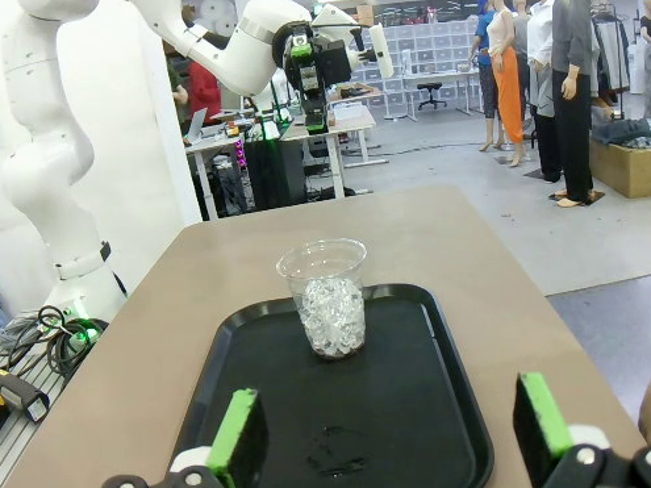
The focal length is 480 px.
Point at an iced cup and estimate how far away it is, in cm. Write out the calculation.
Position in the image: (321, 270)
Edge pixels: (314, 243), (359, 346)
Apparent span = √((359 − 314)² + (346 − 243)²) = 112 px
True span ≈ 11.2 cm
Depth = focal length × true span ÷ apparent span = 480 × 11.2 ÷ 112 = 48.0 cm
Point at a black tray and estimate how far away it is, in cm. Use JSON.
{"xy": [380, 441], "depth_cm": 35.5}
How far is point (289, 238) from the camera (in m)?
0.829
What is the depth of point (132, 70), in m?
1.707
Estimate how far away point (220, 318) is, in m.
0.597
